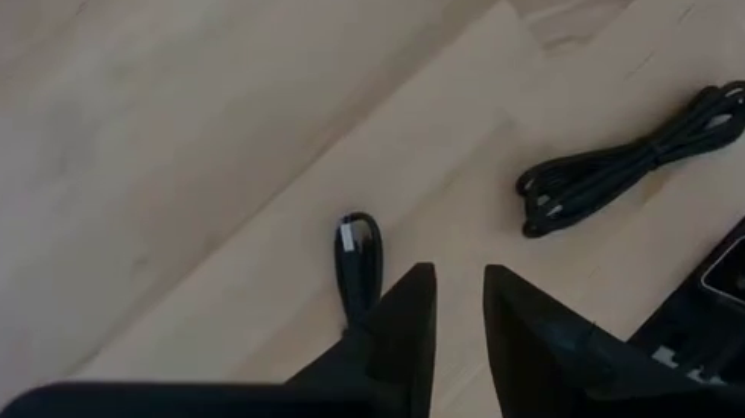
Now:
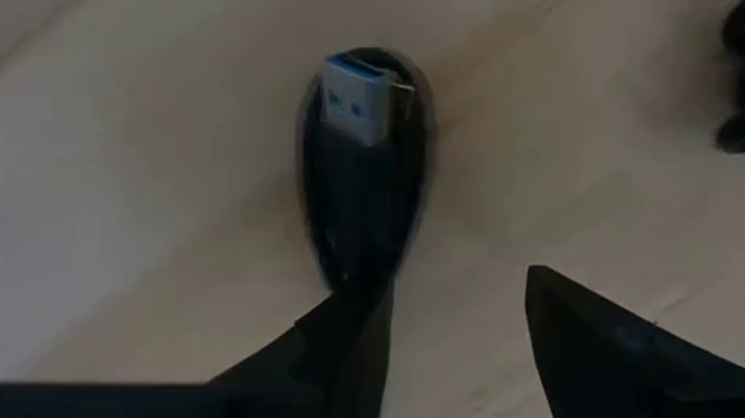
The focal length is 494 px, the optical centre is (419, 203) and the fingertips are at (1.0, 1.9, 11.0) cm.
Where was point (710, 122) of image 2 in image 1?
[517, 226]
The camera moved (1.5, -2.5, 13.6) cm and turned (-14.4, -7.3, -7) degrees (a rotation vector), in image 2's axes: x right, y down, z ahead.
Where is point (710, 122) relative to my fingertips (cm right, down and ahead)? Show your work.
Match in image 1: (517, 226)
Lens distortion: small
Corrected for the turn = (517, 226) rotated by (14.4, 7.3, 7) degrees = (591, 116)
Disparity in x = 591 - 710 = -119 px
Pixels from centre = 591 - 419 = 172 px
Depth = (focal length · move right - pixels from centre · move ahead) / disparity = (494 · 1.5 - 172 · 13.6) / (-119) = (741 - 2339.2) / (-119) = -1598.2 / (-119) = 13.4 cm
Right of the camera = (x - centre x) · depth / focal length = (710 - 419) · 13.4 / 494 = 7.9 cm
Down from the camera = (y - centre y) · depth / focal length = (122 - 203) · 13.4 / 494 = -2.2 cm
From the fingertips = (right, down, depth) - fingertips = (7.9, -2.2, 13.4) - (1.0, 1.9, 11.0) = (6.9, -4.1, 2.4) cm
Between the fingers? no
